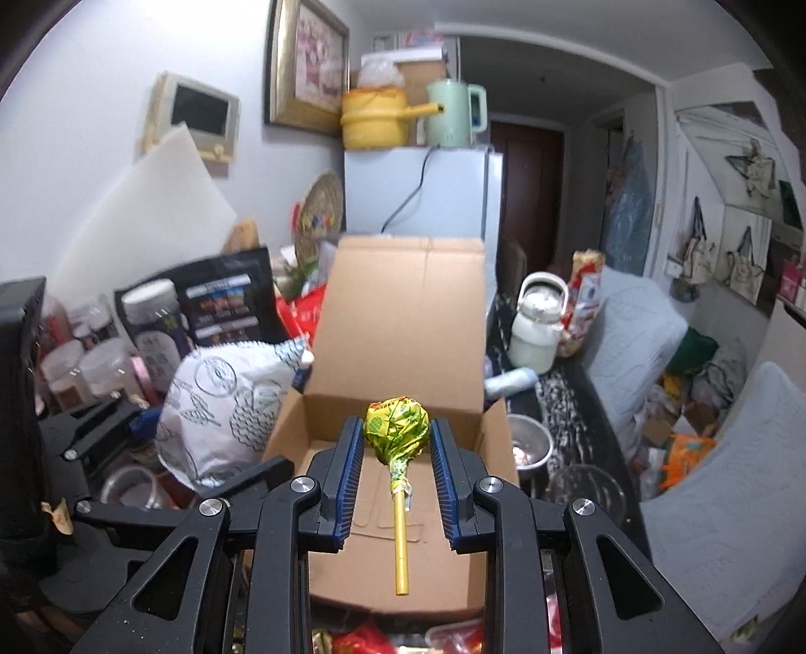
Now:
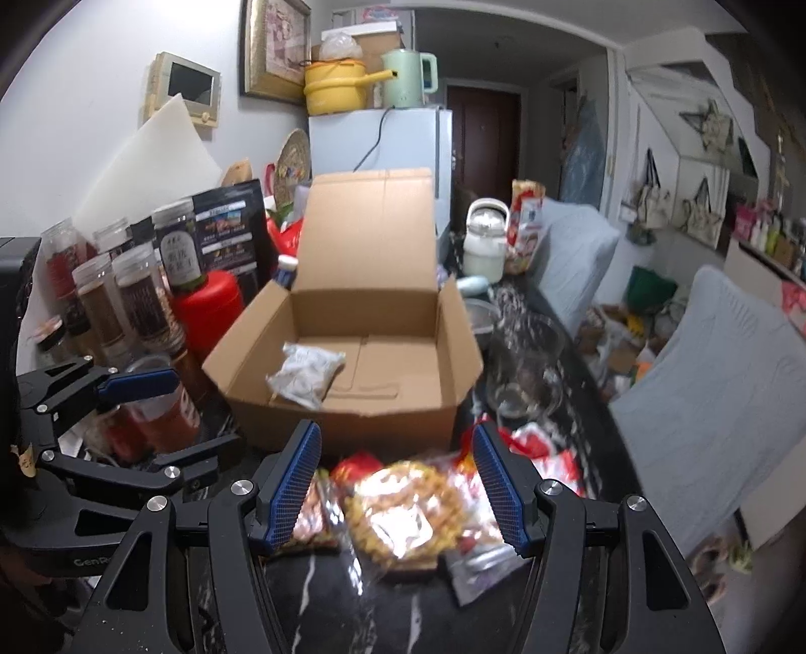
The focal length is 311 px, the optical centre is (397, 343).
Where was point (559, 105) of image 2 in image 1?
[603, 146]
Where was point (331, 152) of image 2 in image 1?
[368, 194]
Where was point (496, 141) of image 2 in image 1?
[538, 181]
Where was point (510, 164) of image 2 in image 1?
[552, 209]
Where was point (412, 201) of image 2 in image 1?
[459, 284]
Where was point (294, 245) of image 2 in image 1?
[314, 320]
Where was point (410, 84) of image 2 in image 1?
[457, 121]
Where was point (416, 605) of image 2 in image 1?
out of view
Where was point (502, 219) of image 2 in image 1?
[559, 300]
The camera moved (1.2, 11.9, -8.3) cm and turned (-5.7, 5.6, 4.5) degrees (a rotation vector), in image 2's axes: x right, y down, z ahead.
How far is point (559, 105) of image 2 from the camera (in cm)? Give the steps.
Same point in image 1: (603, 146)
Lens distortion: too large to triangulate
Depth ≈ 207.1 cm
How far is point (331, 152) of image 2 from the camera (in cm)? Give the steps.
Same point in image 1: (368, 194)
Lens distortion: too large to triangulate
Depth ≈ 93.8 cm
